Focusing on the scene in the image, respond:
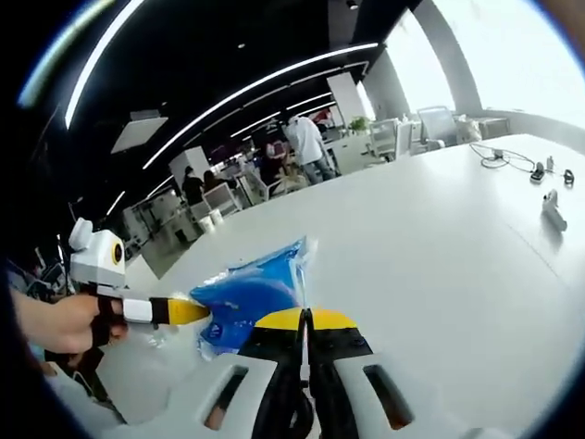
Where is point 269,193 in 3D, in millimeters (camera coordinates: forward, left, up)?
(2713, 318, 370)

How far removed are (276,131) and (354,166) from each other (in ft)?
4.768

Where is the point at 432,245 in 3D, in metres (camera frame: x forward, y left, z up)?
(0.297, -0.263, -0.049)

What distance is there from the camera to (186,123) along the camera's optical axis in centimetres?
361.3

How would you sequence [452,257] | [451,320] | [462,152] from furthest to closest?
[462,152]
[452,257]
[451,320]

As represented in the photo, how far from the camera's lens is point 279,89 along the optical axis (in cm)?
423.0

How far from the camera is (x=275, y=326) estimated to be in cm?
8.2

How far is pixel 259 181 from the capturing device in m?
2.647

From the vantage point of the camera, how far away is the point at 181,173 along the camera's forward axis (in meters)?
4.942

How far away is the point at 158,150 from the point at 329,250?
5.216 m

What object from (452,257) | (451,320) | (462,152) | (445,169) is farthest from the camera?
(462,152)

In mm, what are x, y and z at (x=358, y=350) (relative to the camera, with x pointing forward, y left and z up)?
(59, -25, -50)

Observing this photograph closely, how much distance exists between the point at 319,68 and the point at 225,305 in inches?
208.59

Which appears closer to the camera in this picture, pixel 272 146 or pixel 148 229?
pixel 272 146

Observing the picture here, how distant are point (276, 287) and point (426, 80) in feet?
12.299

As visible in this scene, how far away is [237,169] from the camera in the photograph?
3.527 m

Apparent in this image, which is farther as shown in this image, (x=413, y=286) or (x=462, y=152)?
(x=462, y=152)

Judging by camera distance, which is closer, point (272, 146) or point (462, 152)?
point (462, 152)

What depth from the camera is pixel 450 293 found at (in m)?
0.198

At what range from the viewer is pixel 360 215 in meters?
0.529

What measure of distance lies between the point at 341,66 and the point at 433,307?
555.9cm

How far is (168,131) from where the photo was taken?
3.556 metres

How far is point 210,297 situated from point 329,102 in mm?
6033
